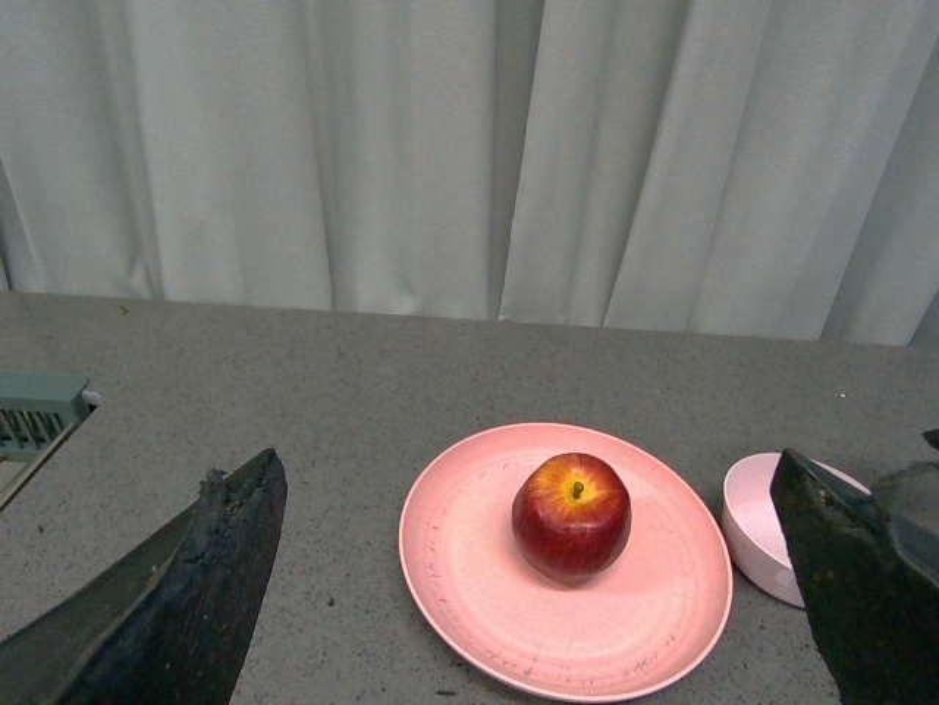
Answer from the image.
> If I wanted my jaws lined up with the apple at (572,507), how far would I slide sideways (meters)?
right 0.056 m
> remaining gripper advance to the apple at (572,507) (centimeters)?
19.6 cm
